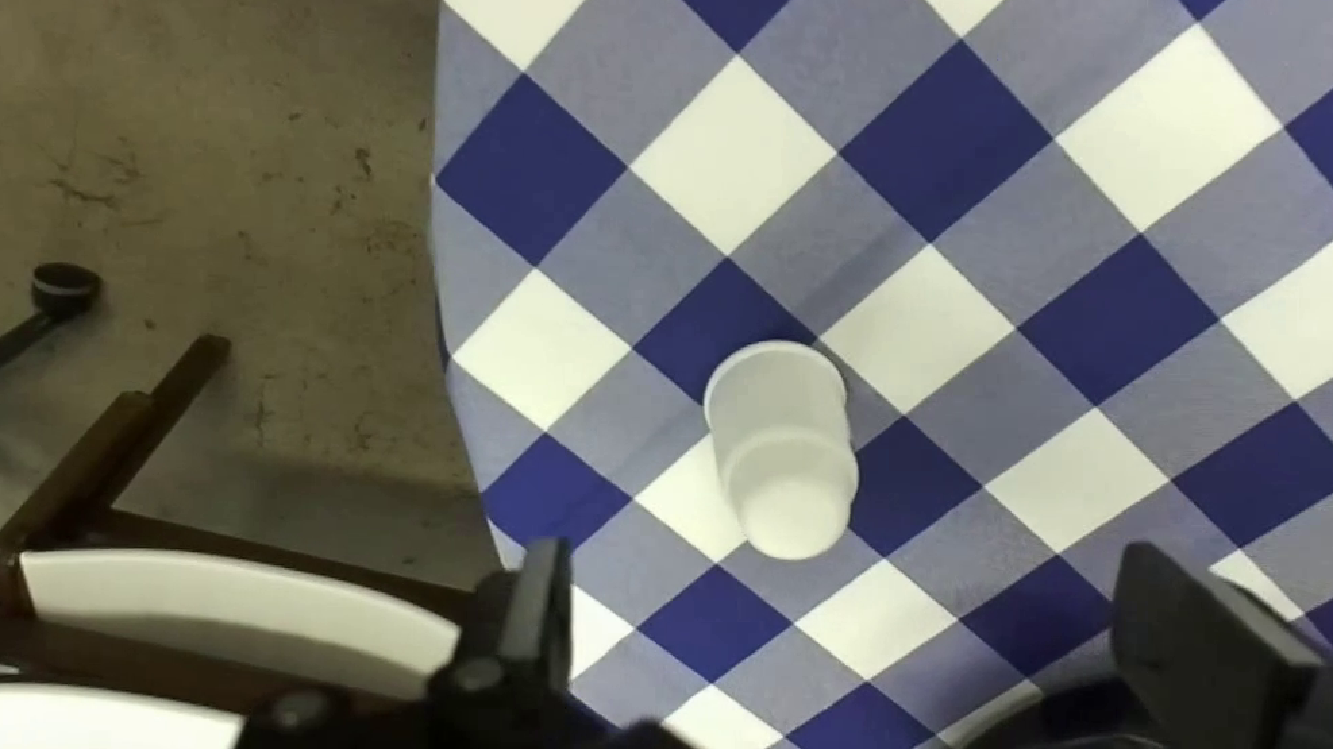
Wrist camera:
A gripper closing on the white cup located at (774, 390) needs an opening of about 3.8 cm.
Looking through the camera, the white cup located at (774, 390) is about 30.1 cm away.
